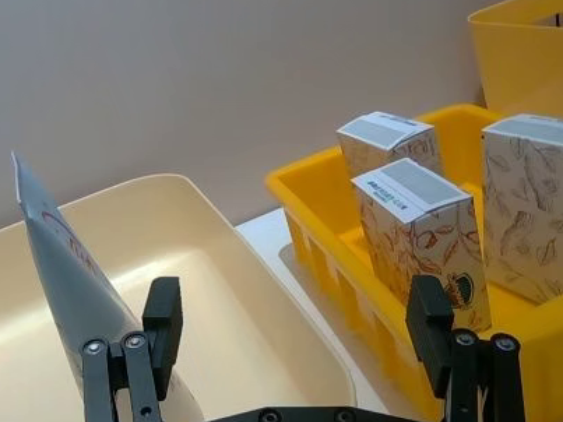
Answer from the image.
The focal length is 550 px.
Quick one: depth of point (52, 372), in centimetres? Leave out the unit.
38.7
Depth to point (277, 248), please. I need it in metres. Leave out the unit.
0.466
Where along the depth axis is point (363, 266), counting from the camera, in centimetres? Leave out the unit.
28.4
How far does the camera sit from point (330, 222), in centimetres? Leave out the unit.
43.6
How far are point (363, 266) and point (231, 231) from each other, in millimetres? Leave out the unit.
94
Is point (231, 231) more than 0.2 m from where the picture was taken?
yes
